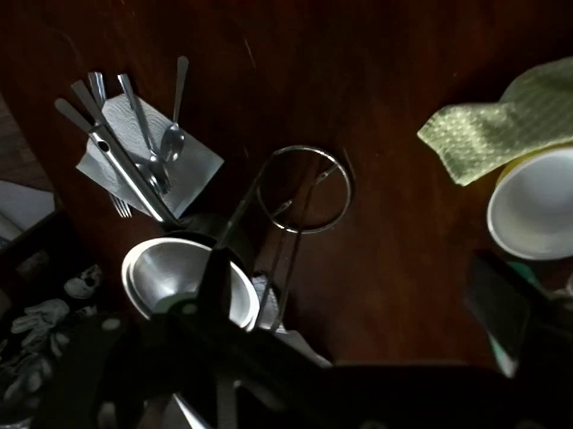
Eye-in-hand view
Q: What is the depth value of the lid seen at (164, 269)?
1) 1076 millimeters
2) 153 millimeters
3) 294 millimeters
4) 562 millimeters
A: 4
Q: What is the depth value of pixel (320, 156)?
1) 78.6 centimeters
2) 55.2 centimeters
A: 2
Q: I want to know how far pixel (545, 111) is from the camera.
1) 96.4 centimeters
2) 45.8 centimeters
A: 2
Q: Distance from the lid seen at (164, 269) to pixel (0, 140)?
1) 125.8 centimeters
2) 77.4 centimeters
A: 1
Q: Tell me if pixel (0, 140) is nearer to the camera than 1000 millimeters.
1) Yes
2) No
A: 2
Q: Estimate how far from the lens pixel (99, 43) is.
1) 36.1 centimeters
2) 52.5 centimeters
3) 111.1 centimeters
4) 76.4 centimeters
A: 2
